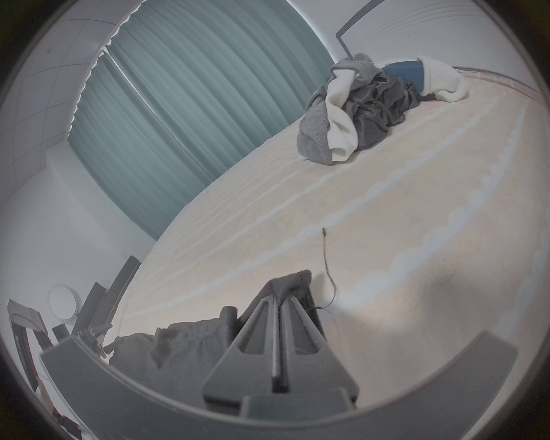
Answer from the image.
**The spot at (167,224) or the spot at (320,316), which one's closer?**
the spot at (320,316)

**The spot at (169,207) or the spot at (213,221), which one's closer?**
the spot at (213,221)

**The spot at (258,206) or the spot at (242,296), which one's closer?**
the spot at (242,296)

